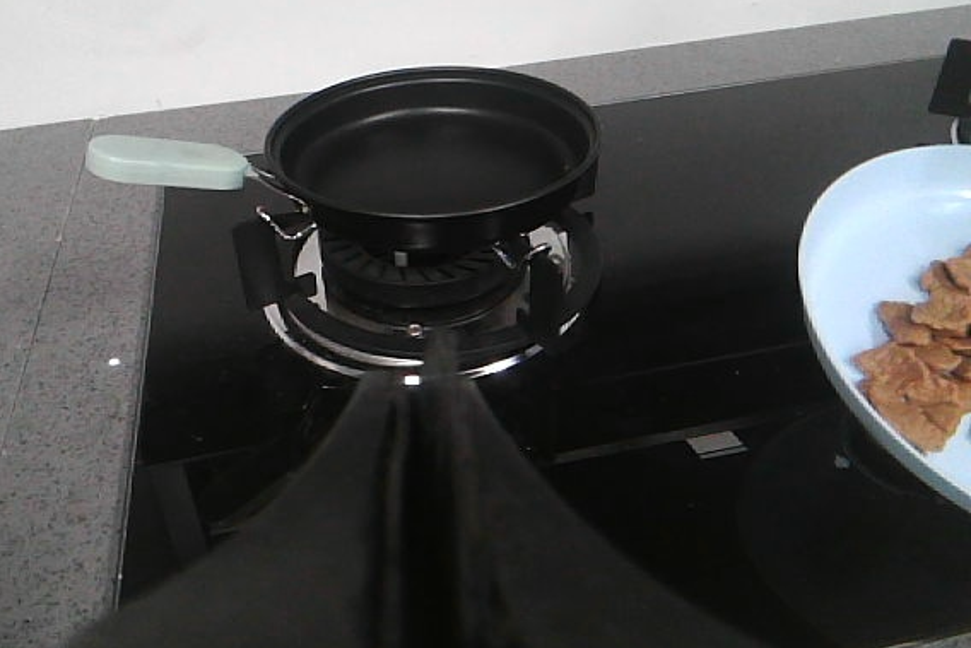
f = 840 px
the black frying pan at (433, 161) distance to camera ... 45 cm
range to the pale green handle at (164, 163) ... 34 cm
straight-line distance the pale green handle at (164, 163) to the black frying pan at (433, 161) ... 15 cm
